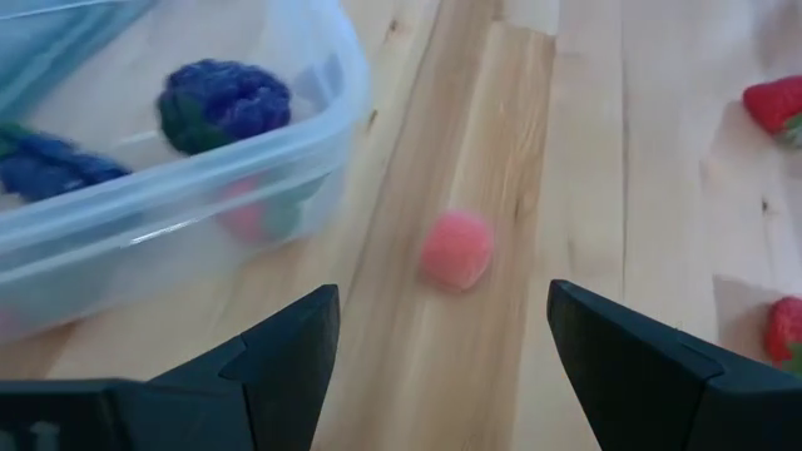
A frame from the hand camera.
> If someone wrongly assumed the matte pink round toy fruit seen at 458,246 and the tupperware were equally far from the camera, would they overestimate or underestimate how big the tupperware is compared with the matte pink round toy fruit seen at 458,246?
overestimate
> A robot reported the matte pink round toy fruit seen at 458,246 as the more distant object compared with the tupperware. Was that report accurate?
yes
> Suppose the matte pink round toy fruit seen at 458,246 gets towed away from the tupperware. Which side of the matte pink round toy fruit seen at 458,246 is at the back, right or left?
left
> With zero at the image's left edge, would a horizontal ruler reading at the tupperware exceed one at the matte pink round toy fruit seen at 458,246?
no
